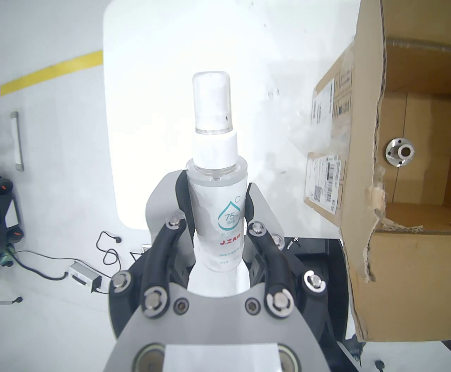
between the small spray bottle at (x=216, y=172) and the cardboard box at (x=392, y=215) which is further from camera The cardboard box
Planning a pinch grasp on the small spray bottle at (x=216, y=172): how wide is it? 38 mm
